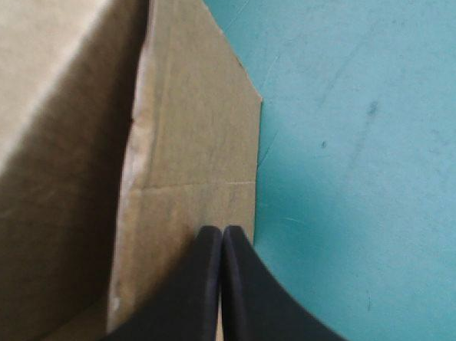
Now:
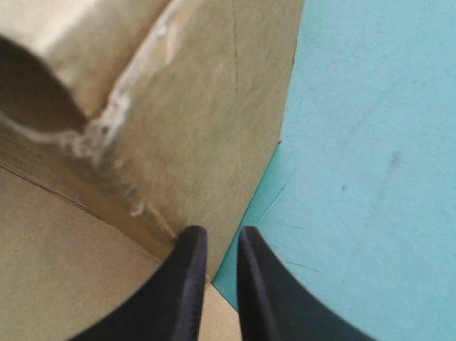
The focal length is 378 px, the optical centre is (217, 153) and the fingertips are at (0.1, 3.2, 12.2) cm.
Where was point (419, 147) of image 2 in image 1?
[397, 94]
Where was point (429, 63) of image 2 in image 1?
out of view
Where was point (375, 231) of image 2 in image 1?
[354, 181]
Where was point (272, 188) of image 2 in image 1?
[258, 153]
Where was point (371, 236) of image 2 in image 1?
[351, 186]
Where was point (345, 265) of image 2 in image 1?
[327, 215]
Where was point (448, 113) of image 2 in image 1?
[429, 52]
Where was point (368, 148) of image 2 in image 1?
[347, 101]
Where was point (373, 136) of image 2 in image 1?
[351, 88]
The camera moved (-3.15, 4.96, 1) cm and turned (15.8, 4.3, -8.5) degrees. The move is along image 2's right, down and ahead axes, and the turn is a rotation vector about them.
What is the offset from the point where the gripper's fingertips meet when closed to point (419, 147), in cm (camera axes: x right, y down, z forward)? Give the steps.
Match in image 1: (397, 94)
Lens distortion: small
Corrected for the turn = (397, 94) rotated by (-15.8, -4.3, 8.5) degrees = (363, 223)
Disparity in y = 223 - 147 = 76 px
Pixels from centre = 223 - 153 = 70 px
Depth = (focal length * move down - pixels from centre * move ahead) / disparity = (378 * 4.96 - 70 * 1) / 76 = (1874.88 - 70) / 76 = 1804.88 / 76 = 23.7 cm
Right of the camera ~ 12.5 cm
Down from the camera ~ -0.4 cm
From the fingertips = (right, down, depth) - fingertips = (12.5, -0.4, 23.7) - (0.1, 3.2, 12.2) = (12.4, -3.6, 11.5) cm
Between the fingers? no
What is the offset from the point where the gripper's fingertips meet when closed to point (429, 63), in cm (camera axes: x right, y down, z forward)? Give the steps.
Match in image 1: out of view, so can't triangulate
Depth ~ 25.9 cm
Right of the camera = (x - centre x) * depth / focal length = (429 - 217) * 25.9 / 378 = 14.5 cm
Down from the camera = (y - centre y) * depth / focal length = (63 - 153) * 25.9 / 378 = -6.2 cm
From the fingertips = (right, down, depth) - fingertips = (14.5, -6.2, 25.9) - (0.1, 3.2, 12.2) = (14.4, -9.4, 13.7) cm
Between the fingers? no
